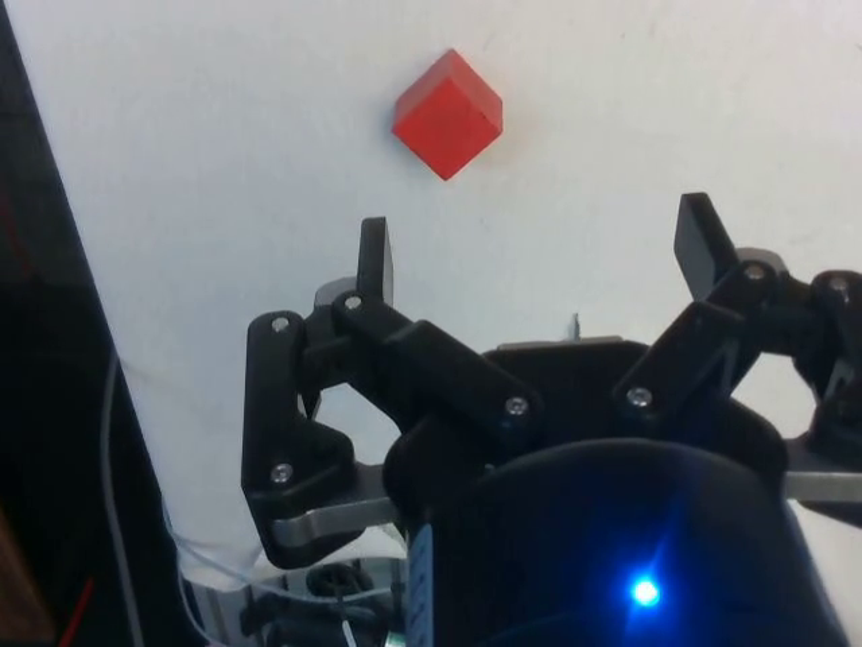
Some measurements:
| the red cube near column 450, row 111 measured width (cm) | 6 |
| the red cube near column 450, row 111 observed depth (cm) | 49 |
